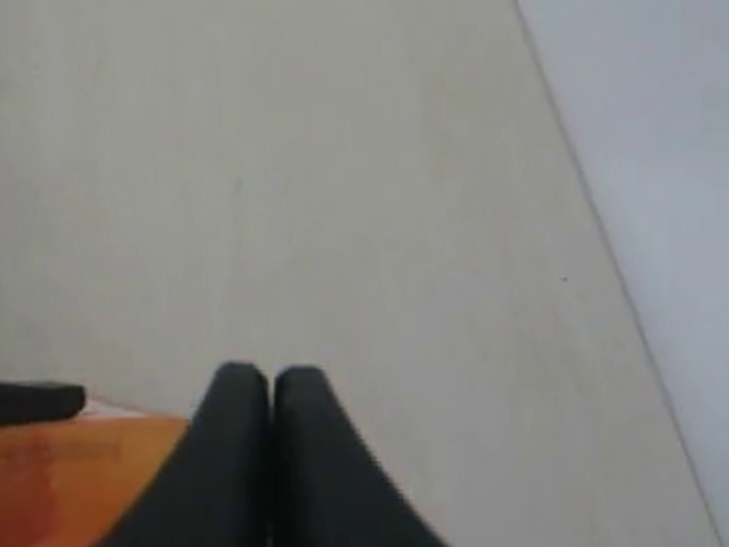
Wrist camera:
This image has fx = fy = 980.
For the spot at pixel (336, 308) versus the spot at pixel (98, 424), the deeper object is the spot at pixel (336, 308).
Of the two, the spot at pixel (112, 130) and the spot at pixel (700, 54), the farther is the spot at pixel (700, 54).
A string stretched from the spot at pixel (504, 230) to the spot at pixel (112, 130) would measure 19.9 centimeters.
In camera coordinates, the spot at pixel (724, 70) has a depth of 48.1 centimeters.
The distance from the camera to the spot at pixel (654, 70) comes out to 51.2 centimeters.
Looking through the camera, the spot at pixel (504, 230) is about 48.7 centimeters away.
Measured point to point, the spot at pixel (336, 308) and the spot at pixel (98, 424) are 23.9 centimeters apart.
